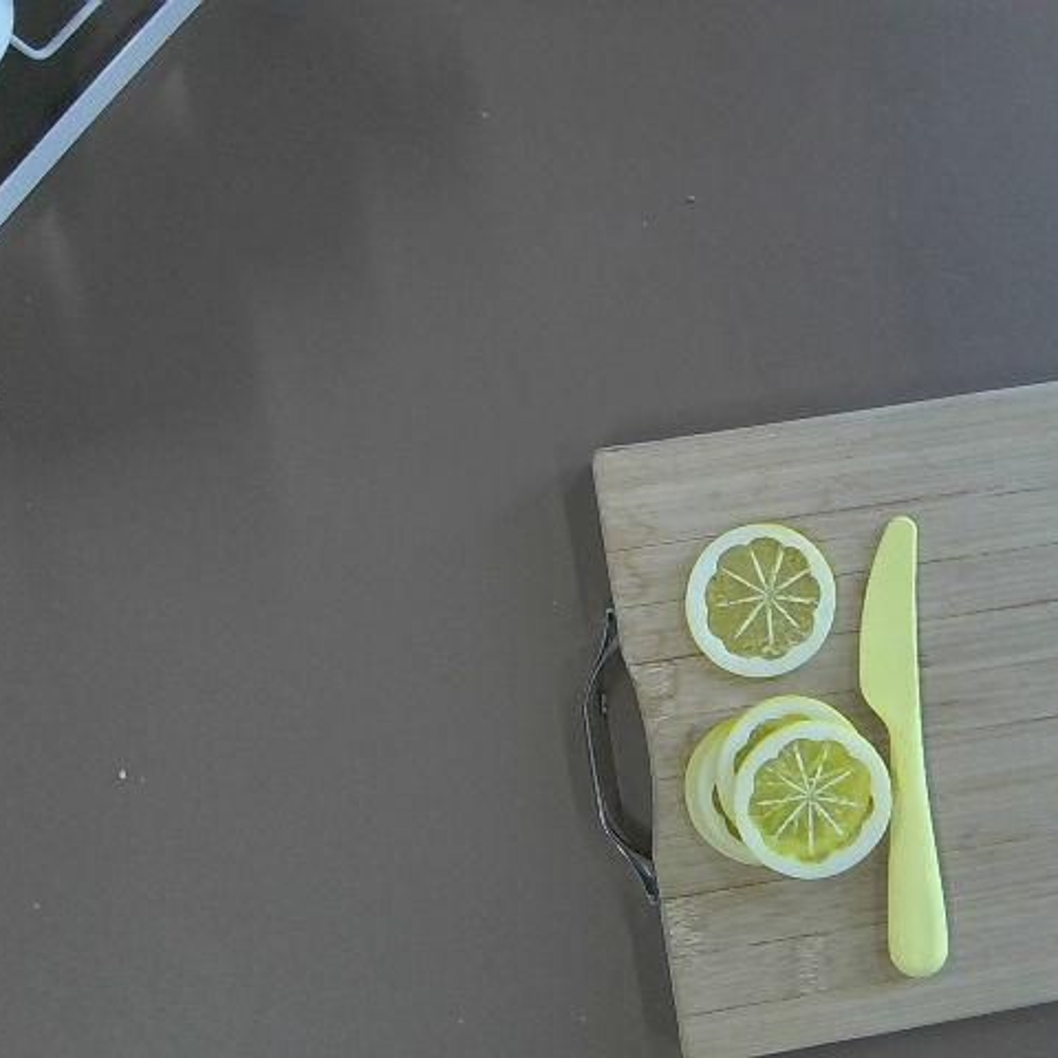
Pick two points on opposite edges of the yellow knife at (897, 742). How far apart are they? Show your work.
Real span ≈ 16.4 cm
Edges: (882, 537), (916, 974)
Span in the image = √((916 − 882)² + (974 − 537)²) = 438 px
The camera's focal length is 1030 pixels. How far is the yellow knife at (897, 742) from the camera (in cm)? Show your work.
Depth = focal length × real span ÷ span in the image = 1030 × 16.4 ÷ 438 = 38.6 cm
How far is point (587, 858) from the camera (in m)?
0.400
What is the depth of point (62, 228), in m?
0.405
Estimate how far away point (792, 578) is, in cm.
39.3
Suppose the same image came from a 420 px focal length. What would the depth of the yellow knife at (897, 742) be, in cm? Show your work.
Depth = focal length × real span ÷ span in the image = 420 × 16.4 ÷ 438 = 15.7 cm
